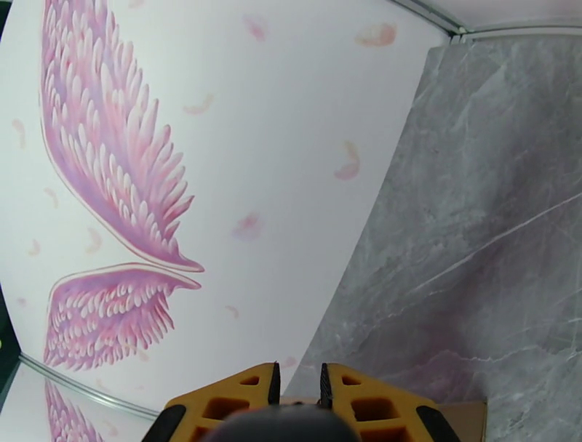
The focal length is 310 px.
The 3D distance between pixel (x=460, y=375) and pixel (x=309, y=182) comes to 38.1 cm.
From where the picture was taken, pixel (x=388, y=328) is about 38.8 cm away.
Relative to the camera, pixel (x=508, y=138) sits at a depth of 24.8 cm.
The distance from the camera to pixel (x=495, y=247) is 24.5 cm.
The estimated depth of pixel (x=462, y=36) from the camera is 36.8 cm.
